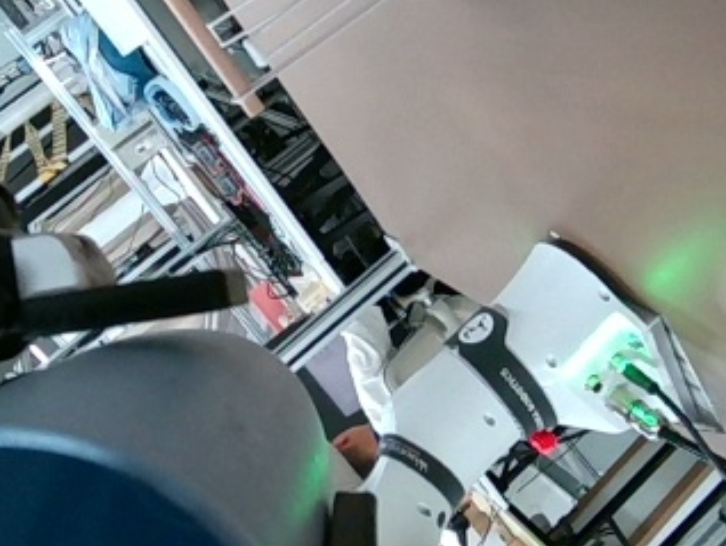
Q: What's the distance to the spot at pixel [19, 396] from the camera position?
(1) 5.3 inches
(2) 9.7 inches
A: (1)
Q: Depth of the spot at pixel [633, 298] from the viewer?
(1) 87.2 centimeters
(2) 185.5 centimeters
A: (1)
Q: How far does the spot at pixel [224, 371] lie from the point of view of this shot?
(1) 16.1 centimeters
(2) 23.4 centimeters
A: (1)
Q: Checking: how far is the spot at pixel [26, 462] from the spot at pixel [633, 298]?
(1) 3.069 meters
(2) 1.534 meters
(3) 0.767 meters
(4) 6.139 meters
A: (3)
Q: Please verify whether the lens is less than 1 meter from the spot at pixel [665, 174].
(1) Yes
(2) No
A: (1)
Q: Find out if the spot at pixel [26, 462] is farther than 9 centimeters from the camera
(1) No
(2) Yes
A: (2)
